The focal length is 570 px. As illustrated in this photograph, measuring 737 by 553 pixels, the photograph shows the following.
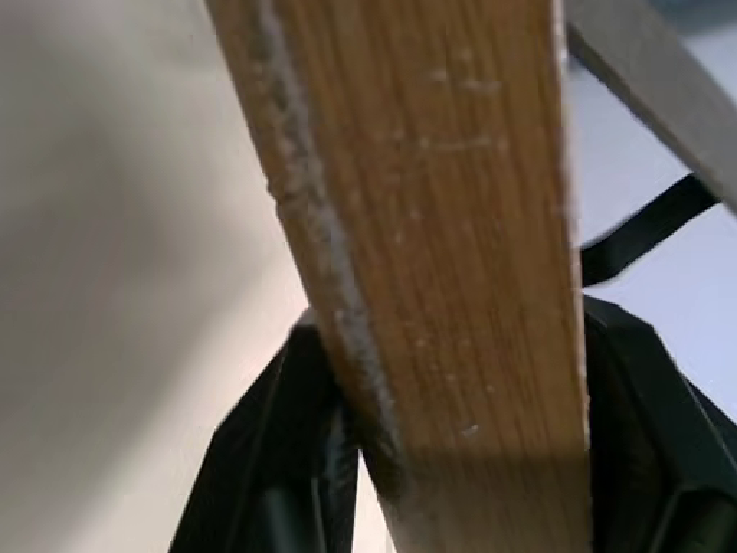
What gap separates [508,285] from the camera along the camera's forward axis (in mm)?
58

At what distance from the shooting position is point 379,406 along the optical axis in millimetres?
65

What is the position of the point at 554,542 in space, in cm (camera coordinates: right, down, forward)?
(2.4, 3.4, 7.1)

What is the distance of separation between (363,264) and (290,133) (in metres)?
0.01

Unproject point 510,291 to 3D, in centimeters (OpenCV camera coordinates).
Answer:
(1.5, 0.2, 5.8)

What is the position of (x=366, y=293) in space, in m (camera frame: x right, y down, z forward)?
(0.000, 0.002, 0.060)

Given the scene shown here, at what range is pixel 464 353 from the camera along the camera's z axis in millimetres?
61

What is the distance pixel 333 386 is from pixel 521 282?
2.6 cm

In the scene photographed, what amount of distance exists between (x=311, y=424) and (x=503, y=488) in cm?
2.5

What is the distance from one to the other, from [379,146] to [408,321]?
18mm

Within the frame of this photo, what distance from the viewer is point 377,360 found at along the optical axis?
0.06 meters

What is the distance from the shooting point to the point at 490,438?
2.54 inches

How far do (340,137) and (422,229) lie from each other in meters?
0.01

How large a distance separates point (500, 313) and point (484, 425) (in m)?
0.01

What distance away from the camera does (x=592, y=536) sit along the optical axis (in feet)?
0.23

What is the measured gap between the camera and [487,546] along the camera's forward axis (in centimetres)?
7.5

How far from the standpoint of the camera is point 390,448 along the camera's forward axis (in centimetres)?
6.9

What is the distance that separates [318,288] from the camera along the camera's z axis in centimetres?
6.1
